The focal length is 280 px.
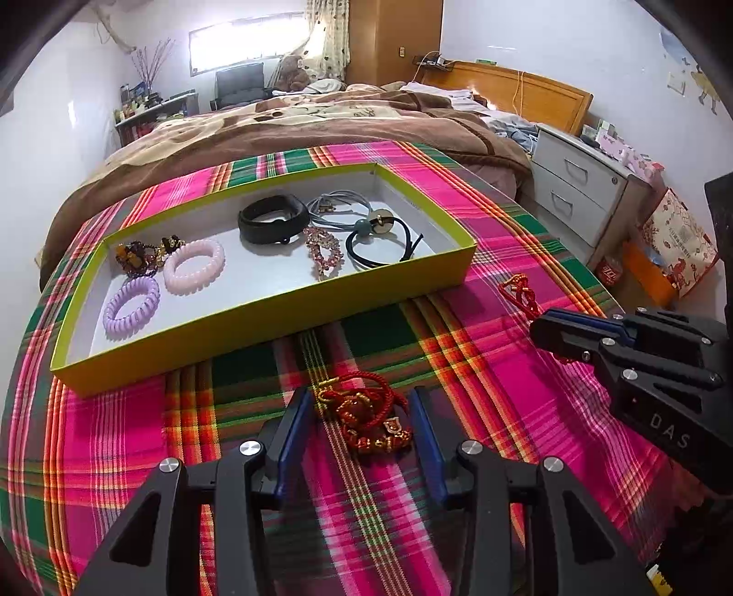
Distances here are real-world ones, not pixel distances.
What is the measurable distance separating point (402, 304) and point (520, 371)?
0.082 metres

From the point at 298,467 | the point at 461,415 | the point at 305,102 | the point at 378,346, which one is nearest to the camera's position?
the point at 298,467

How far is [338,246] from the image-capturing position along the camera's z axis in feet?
0.643

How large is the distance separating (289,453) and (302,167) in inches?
13.24

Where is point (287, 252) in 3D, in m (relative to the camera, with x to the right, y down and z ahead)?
(-0.055, -0.049, 0.195)

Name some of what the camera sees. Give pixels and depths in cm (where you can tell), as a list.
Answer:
- plaid blanket (481, 220): 24.4 cm
- pink spiral hair tie (195, 266)
- amber bead bracelet (138, 257)
- purple spiral hair tie (132, 308)
- black band (274, 223)

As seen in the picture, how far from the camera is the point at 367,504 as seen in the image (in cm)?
9.9

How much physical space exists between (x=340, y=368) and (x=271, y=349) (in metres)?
0.039

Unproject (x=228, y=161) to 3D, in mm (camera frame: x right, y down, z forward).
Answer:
(-341, -404, 571)

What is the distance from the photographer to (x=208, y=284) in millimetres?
173

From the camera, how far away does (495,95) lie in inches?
44.44

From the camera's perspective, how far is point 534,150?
2.499 feet

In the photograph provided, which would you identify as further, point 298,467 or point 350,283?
point 350,283

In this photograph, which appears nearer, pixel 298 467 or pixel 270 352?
pixel 298 467

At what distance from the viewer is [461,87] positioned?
4.396ft

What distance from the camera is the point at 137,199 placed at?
29.2cm

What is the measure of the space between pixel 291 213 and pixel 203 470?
7.94 inches

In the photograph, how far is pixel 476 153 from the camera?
728 millimetres
